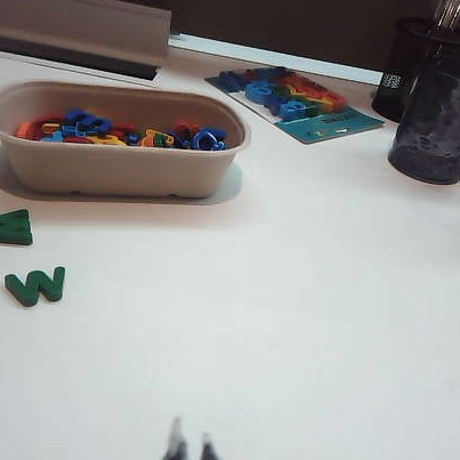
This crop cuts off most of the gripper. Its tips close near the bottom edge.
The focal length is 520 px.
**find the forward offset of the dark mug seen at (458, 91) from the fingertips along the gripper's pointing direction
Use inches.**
The dark mug seen at (458, 91) is 15.3 in ahead.

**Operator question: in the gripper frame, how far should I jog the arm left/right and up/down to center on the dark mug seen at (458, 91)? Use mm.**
In gripper coordinates, pointing the fingers straight at the dark mug seen at (458, 91) calls for a shift of 186 mm right and 36 mm down.

